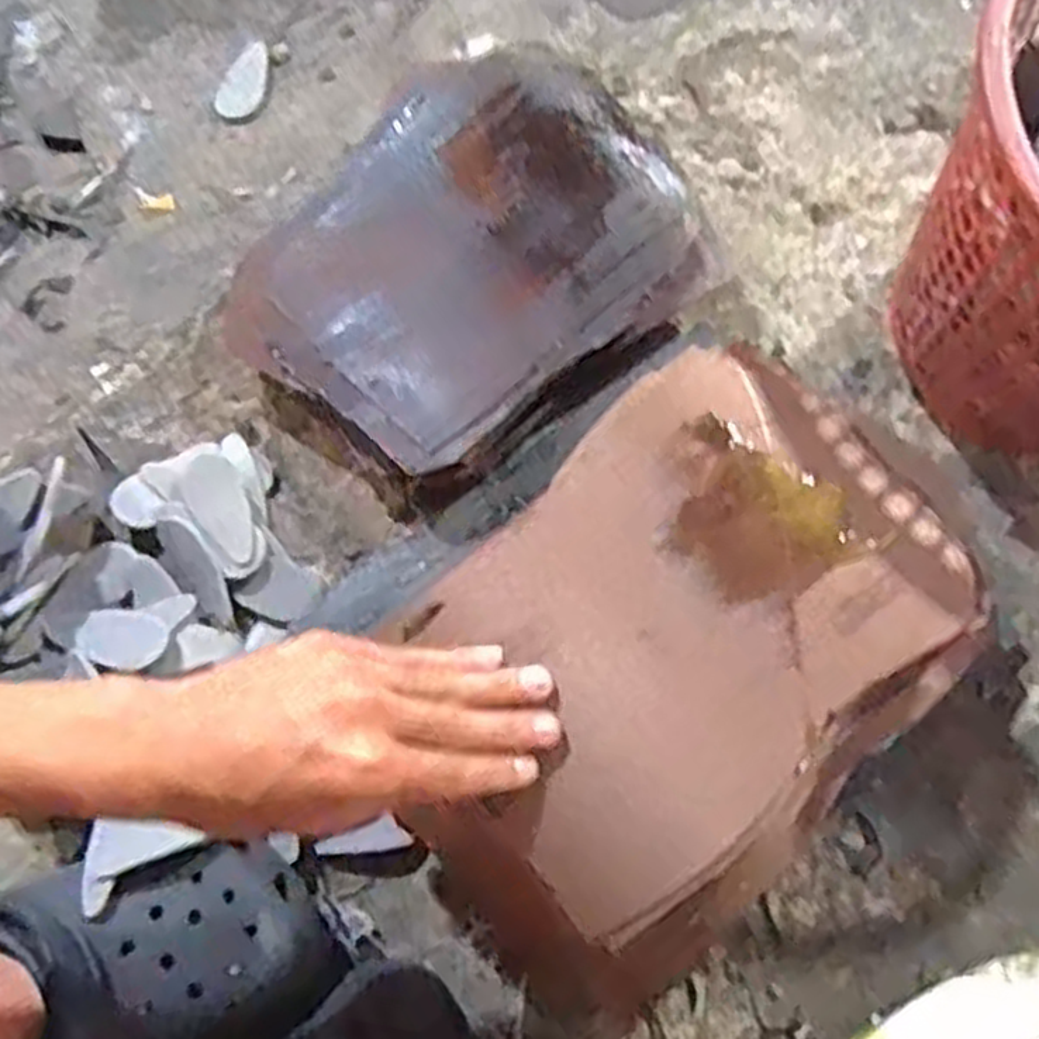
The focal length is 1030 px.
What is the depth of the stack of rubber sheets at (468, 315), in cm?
66.7
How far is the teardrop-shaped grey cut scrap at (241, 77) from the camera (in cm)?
77.4
